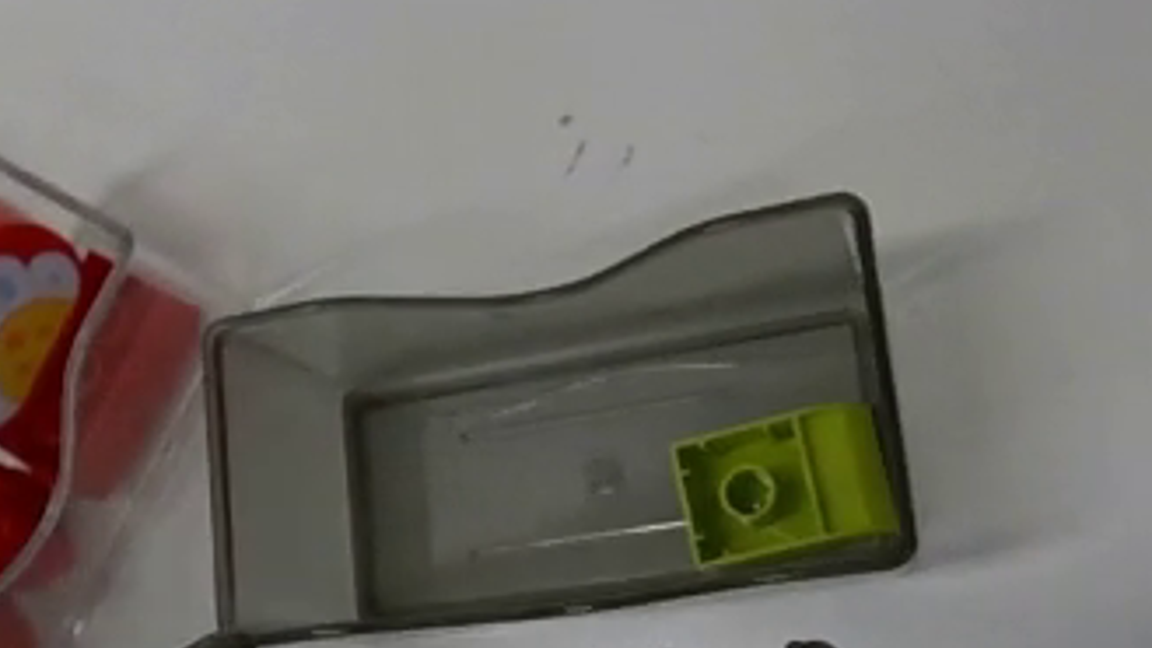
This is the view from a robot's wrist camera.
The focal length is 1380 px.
Which is the wider of the two in real life, the grey tray at 421,457 or the yellow-green lego at 782,488?
grey tray

Which horizontal direction in the frame leads the grey tray at 421,457 to the yellow-green lego at 782,488?
right

